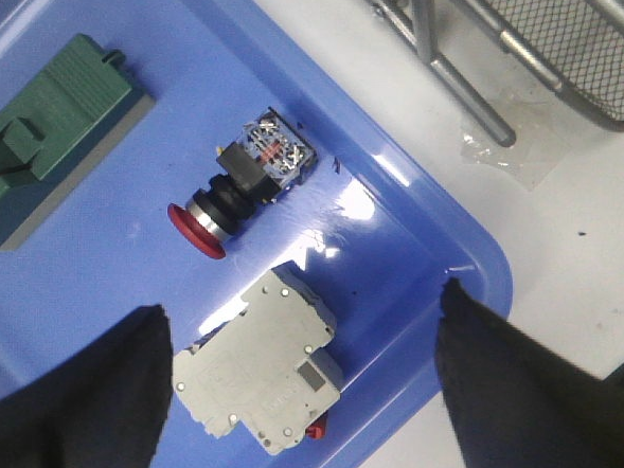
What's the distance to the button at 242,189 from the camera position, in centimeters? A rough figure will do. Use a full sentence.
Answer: Looking through the camera, the button at 242,189 is about 25 cm away.
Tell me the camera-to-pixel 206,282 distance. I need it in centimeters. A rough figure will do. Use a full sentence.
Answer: Looking through the camera, pixel 206,282 is about 29 cm away.
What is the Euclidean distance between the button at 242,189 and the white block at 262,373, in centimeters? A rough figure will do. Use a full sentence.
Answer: distance from the button at 242,189 to the white block at 262,373 is roughly 9 cm
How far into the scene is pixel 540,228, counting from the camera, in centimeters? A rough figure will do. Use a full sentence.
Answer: Pixel 540,228 has a depth from the camera of 27 cm.
